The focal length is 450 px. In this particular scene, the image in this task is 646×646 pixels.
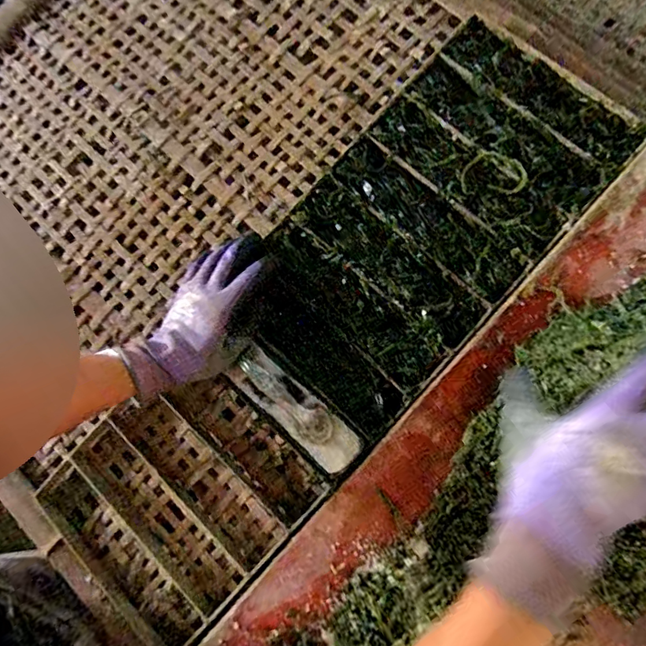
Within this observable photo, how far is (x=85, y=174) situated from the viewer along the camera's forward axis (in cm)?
55.5

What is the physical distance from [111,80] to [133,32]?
0.07 meters

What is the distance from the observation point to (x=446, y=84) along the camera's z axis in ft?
1.62

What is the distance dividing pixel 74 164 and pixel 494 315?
20.28 inches

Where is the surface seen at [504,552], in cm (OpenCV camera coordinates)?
(11.3, 14.4, 27.7)

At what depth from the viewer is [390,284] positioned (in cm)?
46.7

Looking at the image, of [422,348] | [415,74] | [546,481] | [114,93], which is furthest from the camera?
[114,93]

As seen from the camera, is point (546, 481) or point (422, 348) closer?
point (546, 481)

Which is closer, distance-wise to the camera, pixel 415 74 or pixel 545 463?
pixel 545 463

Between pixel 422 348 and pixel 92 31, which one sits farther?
pixel 92 31

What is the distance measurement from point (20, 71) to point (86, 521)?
56.9 centimetres

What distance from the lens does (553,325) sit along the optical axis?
41.6 cm

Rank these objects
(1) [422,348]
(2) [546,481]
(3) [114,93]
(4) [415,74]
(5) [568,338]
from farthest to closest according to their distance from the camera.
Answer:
(3) [114,93], (4) [415,74], (1) [422,348], (5) [568,338], (2) [546,481]

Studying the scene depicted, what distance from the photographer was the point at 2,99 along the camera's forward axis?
60.2 cm

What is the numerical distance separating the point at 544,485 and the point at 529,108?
390 millimetres

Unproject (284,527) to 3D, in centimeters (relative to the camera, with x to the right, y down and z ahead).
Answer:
(-3.9, 21.1, 46.1)

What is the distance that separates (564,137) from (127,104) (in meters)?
0.50

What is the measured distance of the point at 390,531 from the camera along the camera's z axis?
417 mm

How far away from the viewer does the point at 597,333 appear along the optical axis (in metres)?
0.39

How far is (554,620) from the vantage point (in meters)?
0.26

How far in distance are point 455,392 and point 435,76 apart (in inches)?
13.39

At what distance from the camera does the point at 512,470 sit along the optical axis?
0.30 metres

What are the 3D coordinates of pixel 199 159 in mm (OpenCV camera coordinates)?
(-144, -190, 538)
